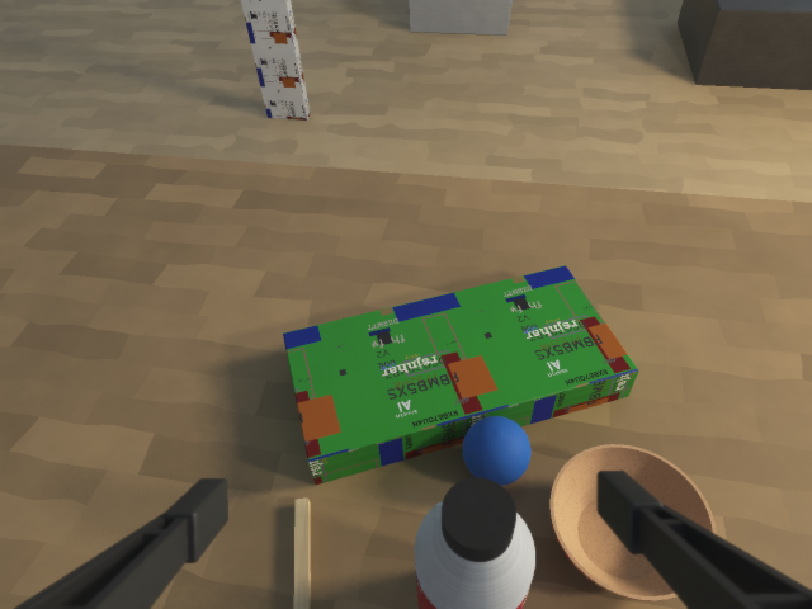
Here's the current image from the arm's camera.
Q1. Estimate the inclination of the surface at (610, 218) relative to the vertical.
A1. 90 degrees.

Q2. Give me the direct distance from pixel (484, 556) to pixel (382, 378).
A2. 7 inches.

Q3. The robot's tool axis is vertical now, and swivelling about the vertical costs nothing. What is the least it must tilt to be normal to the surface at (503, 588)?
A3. 62 degrees.

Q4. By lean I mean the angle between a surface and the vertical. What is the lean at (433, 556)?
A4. 28 degrees.

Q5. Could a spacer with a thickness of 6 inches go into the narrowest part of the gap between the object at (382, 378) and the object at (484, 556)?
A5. No.

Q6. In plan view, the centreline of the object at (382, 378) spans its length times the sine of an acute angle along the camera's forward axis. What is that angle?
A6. 16 degrees.

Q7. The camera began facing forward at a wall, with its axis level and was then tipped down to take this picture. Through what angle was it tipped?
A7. 47 degrees.

